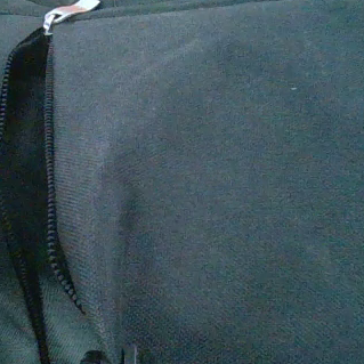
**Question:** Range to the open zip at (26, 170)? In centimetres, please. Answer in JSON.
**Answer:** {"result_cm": 14.6}

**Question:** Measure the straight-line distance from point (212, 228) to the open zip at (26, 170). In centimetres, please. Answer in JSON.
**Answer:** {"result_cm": 6.4}

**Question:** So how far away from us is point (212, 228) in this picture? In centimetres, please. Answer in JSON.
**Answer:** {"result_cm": 13.9}

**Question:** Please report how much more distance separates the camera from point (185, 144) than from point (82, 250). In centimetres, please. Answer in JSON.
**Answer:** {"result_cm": 3.2}

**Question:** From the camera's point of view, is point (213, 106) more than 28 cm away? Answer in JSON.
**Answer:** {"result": false}

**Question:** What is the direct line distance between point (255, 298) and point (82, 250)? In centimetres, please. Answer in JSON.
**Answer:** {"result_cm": 5.4}

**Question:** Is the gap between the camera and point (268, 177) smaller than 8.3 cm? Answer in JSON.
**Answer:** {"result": false}

